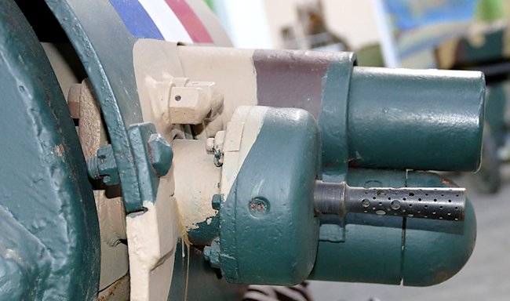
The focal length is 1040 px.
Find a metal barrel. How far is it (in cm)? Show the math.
Location: (391, 201)
Opposite edges: (314, 197), (464, 204)
Size in the image = sqrt((464 - 314)**2 + (204 - 197)**2) = 150 px
Real size ~ 16.8 cm
Distance = focal length * real size / size in the image = 1040 * 16.8 / 150 = 116.5 cm
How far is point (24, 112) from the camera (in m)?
1.068
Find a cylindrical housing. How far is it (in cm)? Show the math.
Location: (397, 241)
Opposite edges: (317, 253), (475, 228)
Size in the image = sqrt((475 - 317)**2 + (253 - 228)**2) = 160 px
Real size ~ 20.9 cm
Distance = focal length * real size / size in the image = 1040 * 20.9 / 160 = 135.8 cm
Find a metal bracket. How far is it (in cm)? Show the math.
Location: (148, 161)
Opposite edges: (142, 209), (150, 122)
Size in the image = sqrt((150 - 142)**2 + (209 - 122)**2) = 87 px
Real size ~ 9.2 cm
Distance = focal length * real size / size in the image = 1040 * 9.2 / 87 = 110.0 cm
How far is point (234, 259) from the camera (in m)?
1.161
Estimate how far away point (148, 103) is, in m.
1.161
